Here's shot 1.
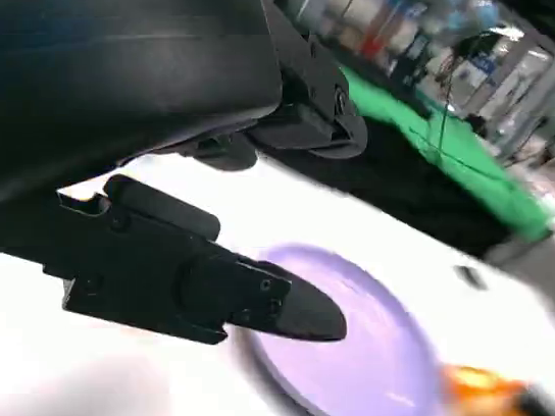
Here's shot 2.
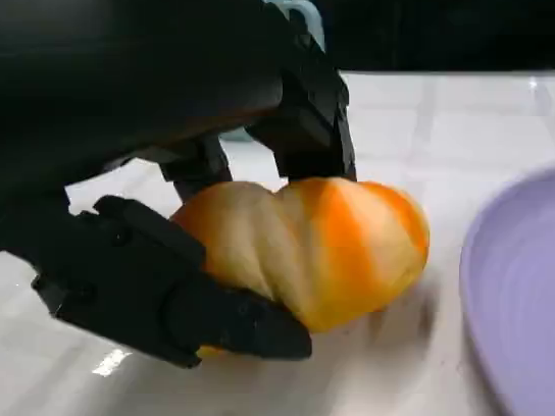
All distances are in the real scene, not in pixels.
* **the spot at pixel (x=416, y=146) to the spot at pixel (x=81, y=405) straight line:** 25.0 cm
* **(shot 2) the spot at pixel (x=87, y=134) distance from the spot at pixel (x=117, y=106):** 0.7 cm
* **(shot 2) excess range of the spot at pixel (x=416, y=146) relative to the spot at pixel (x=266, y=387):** 14.1 cm
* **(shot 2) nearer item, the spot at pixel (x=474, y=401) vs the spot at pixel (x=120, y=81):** the spot at pixel (x=120, y=81)
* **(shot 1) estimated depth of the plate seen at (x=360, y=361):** 33.7 cm
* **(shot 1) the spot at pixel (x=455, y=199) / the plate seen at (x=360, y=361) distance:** 64.8 cm
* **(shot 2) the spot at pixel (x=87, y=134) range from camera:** 6.2 cm
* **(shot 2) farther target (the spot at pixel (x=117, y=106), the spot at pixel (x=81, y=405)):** the spot at pixel (x=81, y=405)
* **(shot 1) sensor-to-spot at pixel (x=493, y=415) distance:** 32.8 cm
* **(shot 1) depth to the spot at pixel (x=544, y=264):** 91.6 cm
